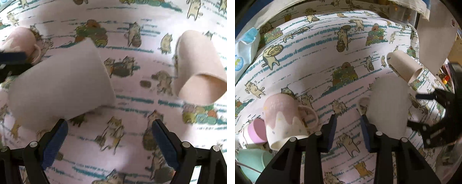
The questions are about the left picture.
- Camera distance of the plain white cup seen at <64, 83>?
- About 10 centimeters.
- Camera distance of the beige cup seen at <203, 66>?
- About 10 centimeters.
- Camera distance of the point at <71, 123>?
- About 15 centimeters.
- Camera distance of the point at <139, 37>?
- About 20 centimeters.
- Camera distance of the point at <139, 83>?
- About 17 centimeters.
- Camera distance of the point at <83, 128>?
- About 14 centimeters.
